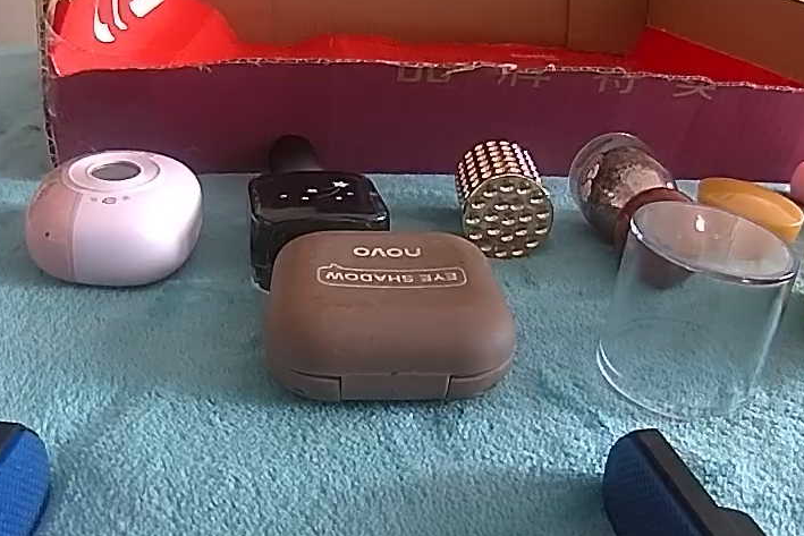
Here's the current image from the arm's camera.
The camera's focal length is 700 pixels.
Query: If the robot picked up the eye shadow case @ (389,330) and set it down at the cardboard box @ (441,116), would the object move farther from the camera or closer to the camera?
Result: farther
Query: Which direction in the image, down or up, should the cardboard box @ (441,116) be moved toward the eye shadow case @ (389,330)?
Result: down
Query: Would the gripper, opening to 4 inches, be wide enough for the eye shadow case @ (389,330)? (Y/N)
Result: Y
